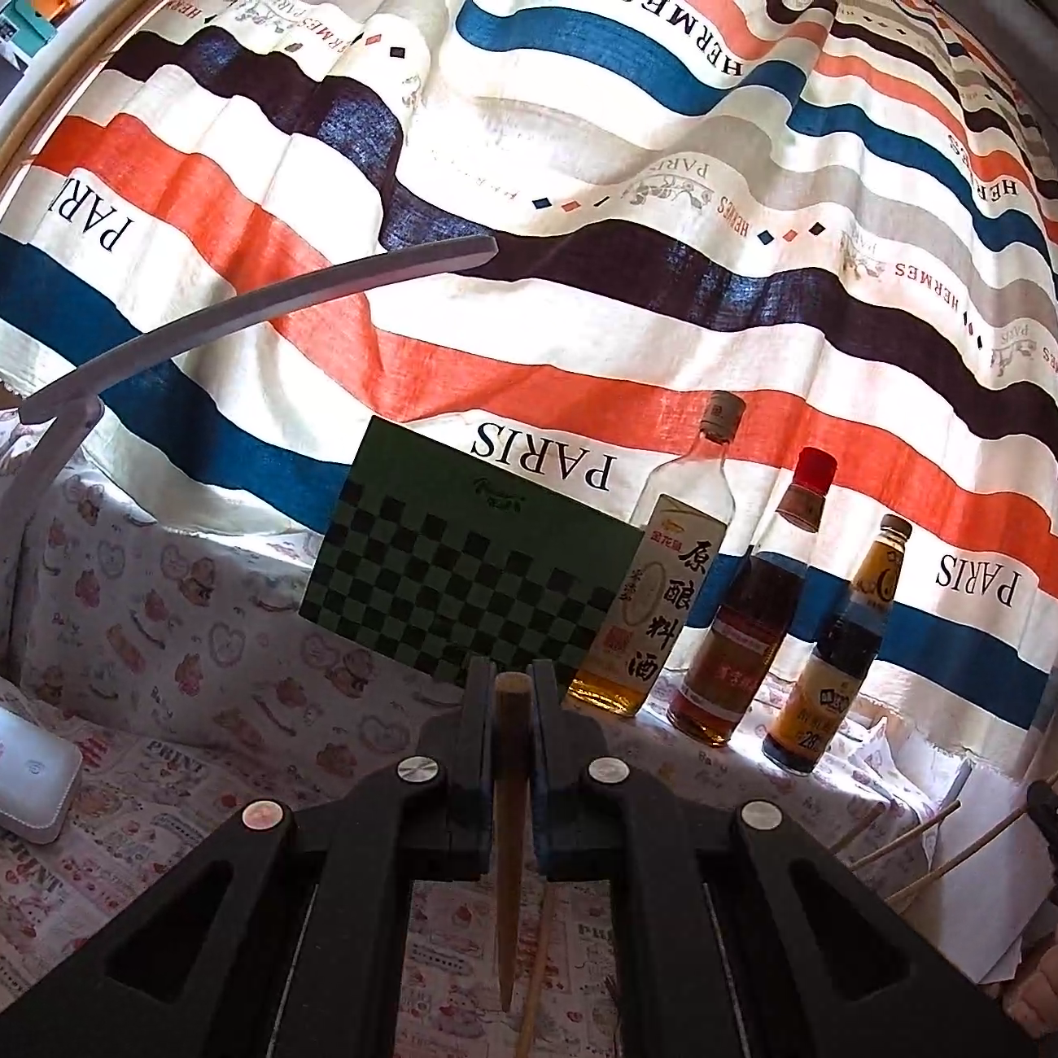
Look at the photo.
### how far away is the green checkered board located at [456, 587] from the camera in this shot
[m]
approx. 0.287 meters

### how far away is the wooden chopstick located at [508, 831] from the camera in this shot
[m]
approx. 0.103 meters

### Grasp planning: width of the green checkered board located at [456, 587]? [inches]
approx. 6.7 inches

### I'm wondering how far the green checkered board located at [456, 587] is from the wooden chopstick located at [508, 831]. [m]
approx. 0.191 meters

